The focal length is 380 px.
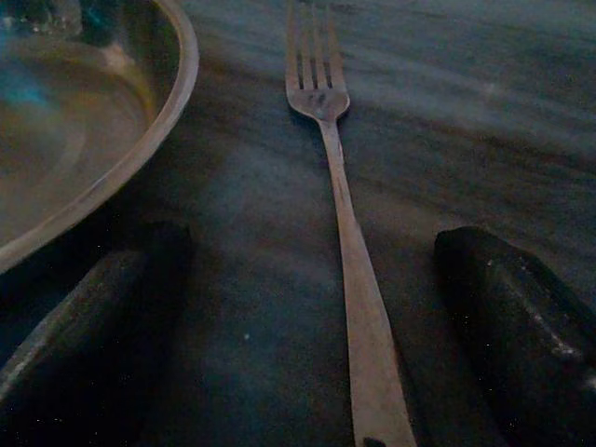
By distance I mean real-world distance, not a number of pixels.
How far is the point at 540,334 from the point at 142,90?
0.135 meters

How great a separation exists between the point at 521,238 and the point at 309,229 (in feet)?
0.205

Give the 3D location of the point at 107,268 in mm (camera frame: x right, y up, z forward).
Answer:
(-35, -9, 69)

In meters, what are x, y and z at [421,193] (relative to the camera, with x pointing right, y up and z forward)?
(0.039, 0.008, 0.118)

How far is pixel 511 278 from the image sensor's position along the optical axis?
0.070 meters

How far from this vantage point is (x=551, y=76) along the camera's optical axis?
15.5cm

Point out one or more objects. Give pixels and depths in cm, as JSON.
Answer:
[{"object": "fork", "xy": [341, 213], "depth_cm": 10.8}]

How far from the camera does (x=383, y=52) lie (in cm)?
16.2

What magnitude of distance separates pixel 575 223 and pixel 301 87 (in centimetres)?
10.3

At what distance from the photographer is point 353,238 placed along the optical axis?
0.340ft

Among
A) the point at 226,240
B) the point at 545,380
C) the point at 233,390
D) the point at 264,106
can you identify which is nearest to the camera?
the point at 545,380

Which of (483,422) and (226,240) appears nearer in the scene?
(483,422)

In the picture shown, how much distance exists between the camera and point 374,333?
0.087 meters

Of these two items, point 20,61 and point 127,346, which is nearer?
point 127,346

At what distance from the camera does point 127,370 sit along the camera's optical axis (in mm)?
63

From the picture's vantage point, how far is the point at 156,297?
0.074 metres

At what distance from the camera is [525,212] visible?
0.377 ft

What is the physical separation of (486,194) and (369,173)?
3.8 centimetres
